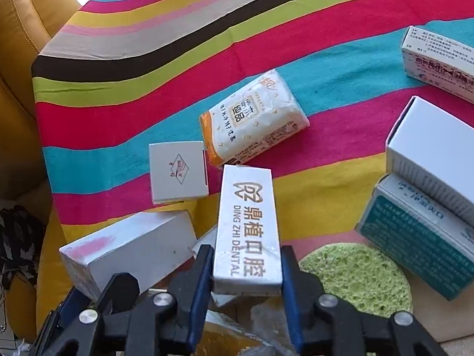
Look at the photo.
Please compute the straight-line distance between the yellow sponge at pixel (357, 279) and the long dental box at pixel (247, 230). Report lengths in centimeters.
I'd say 6.5 cm.
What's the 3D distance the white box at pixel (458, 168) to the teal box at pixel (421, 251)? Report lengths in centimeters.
4.2 cm or so.
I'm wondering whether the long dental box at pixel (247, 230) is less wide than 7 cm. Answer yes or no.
yes
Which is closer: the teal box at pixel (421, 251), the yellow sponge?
The teal box, by the look of it.
